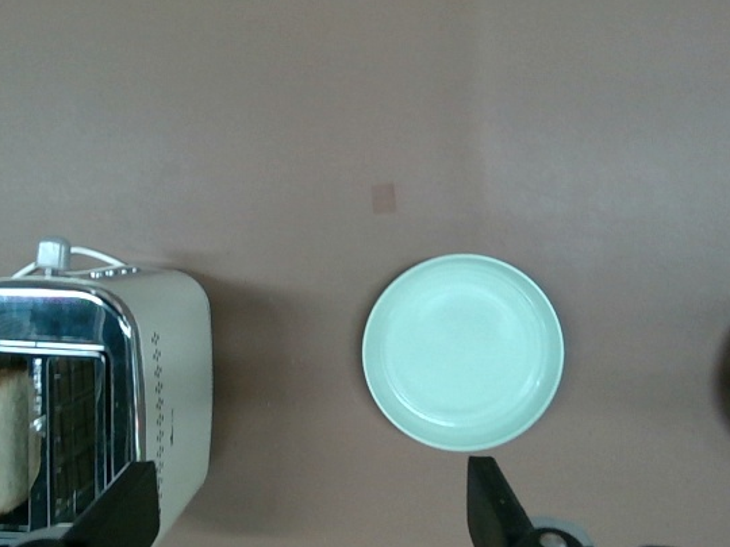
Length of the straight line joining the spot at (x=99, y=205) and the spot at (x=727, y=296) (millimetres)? 662 mm.
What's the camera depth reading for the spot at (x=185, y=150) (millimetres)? 547 mm.
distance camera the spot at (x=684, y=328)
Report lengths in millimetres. 542 mm.
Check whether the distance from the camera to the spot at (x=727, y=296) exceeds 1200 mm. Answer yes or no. No.
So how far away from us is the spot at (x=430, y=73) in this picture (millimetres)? 533 mm.
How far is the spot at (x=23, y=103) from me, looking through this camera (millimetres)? 549 mm.
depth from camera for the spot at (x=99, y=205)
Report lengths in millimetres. 554 mm.
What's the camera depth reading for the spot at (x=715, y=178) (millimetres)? 531 mm.
